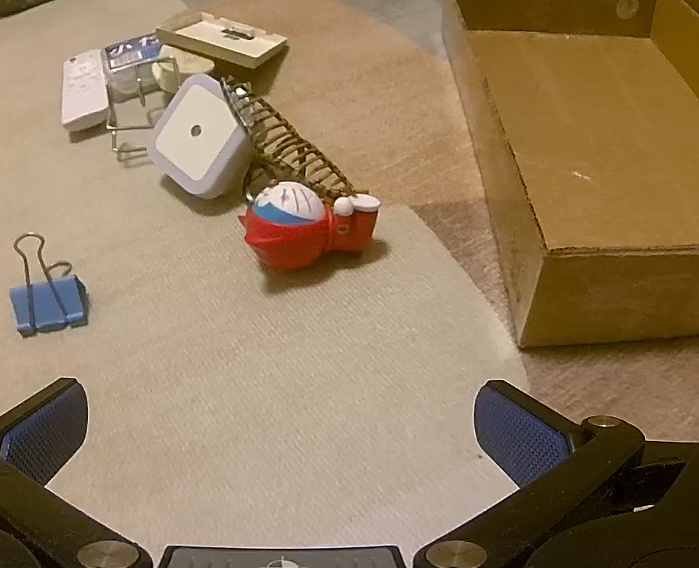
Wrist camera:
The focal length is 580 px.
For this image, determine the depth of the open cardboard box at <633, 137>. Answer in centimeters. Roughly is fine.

roughly 39cm

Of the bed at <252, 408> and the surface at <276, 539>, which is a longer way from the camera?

the bed at <252, 408>

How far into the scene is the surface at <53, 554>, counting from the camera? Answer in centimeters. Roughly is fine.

roughly 6cm

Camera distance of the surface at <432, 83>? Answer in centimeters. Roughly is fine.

roughly 44cm

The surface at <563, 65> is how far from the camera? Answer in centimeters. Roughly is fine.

roughly 45cm

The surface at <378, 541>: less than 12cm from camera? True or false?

false

